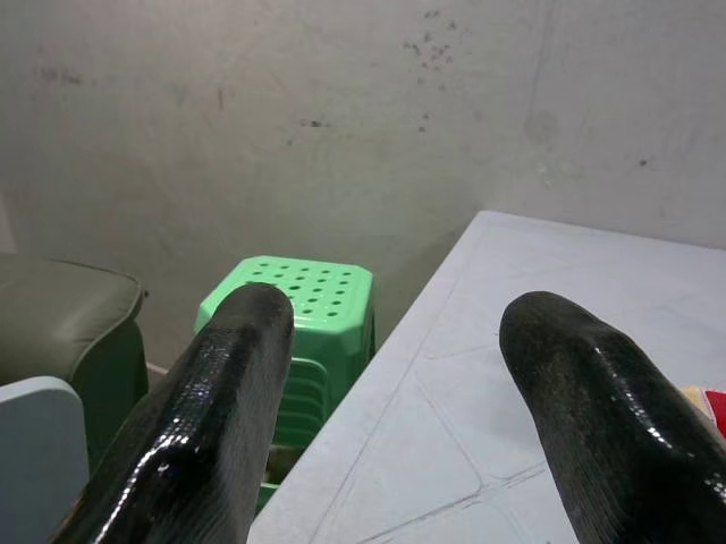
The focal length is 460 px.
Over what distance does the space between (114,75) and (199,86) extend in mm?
223

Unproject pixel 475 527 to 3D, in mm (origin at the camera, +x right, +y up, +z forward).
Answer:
(51, -122, 216)

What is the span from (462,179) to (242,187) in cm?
46.5

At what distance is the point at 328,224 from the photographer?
954 mm

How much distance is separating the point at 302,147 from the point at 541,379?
89.0 cm

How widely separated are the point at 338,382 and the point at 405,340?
0.377 meters

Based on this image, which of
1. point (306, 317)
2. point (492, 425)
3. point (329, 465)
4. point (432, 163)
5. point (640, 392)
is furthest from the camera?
point (432, 163)

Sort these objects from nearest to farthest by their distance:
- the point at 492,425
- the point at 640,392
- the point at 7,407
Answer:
the point at 640,392 < the point at 492,425 < the point at 7,407

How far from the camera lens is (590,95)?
0.813 meters

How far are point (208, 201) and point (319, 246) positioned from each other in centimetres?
28.2

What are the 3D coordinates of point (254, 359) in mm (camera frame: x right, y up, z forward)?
(-17, -14, 71)

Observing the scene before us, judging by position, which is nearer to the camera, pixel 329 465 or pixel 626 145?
pixel 329 465

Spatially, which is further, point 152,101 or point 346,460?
point 152,101

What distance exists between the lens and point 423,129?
2.799 ft

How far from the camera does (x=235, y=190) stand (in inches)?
39.34

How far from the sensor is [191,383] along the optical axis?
2.45 inches

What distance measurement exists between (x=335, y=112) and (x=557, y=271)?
52.1 centimetres

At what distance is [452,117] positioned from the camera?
840mm

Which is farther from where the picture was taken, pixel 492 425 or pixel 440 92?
pixel 440 92

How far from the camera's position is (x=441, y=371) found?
33.8 centimetres

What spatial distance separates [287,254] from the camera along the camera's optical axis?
1009 mm

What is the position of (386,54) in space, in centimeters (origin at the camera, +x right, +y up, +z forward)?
(3.4, 39.1, 83.4)

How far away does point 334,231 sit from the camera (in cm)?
95.5
